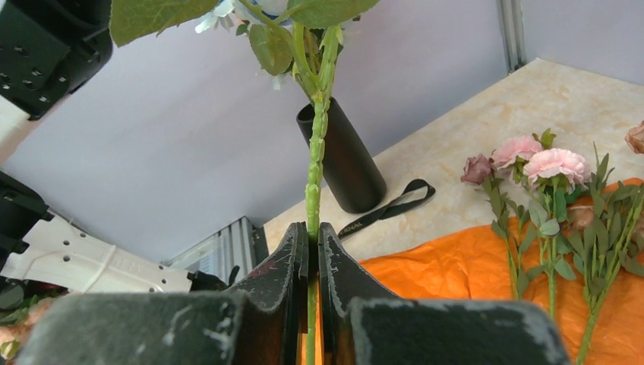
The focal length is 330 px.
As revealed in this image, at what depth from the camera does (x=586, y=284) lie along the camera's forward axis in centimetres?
35.5

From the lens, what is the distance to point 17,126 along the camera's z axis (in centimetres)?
25.5

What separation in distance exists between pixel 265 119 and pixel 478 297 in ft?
1.618

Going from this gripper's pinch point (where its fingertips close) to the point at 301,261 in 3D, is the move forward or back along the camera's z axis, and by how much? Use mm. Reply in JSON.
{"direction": "back", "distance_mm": 49}

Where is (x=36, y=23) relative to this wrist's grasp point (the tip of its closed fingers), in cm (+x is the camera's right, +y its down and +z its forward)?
(-17.4, -12.1, 5.4)

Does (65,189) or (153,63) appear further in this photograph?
(65,189)

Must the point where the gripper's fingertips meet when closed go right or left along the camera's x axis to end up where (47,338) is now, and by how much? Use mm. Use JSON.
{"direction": "left", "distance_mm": 23}

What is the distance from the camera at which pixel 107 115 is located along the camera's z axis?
1.926 feet

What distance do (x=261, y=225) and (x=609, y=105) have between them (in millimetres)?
719

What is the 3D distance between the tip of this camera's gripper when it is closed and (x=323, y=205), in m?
0.542

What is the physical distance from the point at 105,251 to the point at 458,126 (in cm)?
64.0

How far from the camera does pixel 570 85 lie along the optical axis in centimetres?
60.3

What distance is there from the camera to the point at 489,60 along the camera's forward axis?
745 mm

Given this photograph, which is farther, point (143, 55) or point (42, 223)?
point (143, 55)

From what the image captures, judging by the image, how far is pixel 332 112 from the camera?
1.663 ft

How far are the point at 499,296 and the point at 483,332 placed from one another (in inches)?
17.63

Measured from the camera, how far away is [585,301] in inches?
14.23

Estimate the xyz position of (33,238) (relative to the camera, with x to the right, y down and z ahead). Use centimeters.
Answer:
(-31.9, 5.9, 35.9)

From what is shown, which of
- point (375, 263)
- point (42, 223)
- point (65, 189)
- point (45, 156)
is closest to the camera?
point (42, 223)

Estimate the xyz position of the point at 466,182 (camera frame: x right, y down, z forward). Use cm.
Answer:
(24.6, -0.3, 55.7)

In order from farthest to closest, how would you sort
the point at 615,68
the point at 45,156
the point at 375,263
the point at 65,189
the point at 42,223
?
the point at 65,189 → the point at 45,156 → the point at 615,68 → the point at 375,263 → the point at 42,223

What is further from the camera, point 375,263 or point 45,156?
point 45,156

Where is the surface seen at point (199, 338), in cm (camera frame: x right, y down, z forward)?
(-1.2, 1.5, 3.1)

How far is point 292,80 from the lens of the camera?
2.112 feet

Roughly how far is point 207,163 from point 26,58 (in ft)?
1.578

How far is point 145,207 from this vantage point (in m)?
0.710

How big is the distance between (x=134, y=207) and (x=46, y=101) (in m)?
0.517
